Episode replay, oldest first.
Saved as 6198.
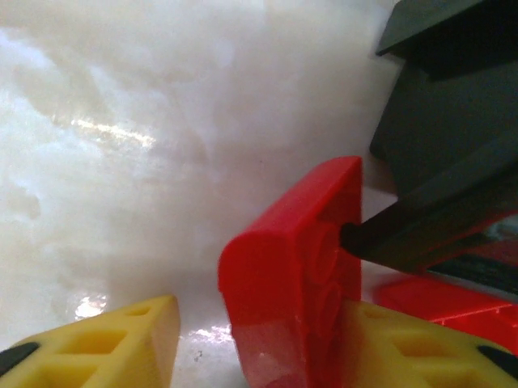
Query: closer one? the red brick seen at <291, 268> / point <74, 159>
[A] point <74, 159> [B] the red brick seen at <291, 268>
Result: B
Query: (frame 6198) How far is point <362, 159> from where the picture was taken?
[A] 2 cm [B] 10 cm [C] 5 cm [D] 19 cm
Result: B
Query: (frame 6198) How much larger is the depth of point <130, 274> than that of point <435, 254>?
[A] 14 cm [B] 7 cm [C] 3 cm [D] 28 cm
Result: C
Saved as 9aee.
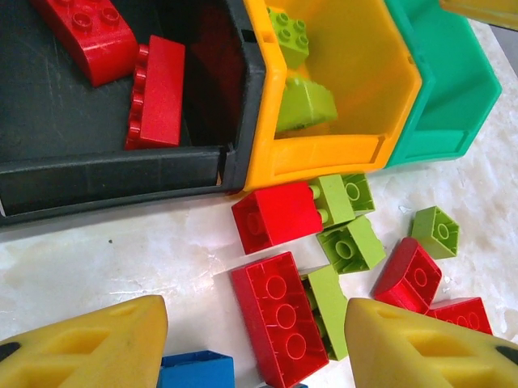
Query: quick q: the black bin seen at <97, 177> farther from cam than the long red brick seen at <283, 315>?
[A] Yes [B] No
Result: B
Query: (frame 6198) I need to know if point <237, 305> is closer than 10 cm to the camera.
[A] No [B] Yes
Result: B
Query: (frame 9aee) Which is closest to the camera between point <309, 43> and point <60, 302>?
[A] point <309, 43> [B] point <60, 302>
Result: B
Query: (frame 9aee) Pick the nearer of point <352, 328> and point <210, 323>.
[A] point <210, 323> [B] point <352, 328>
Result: B
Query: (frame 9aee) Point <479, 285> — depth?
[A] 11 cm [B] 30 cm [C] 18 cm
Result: B
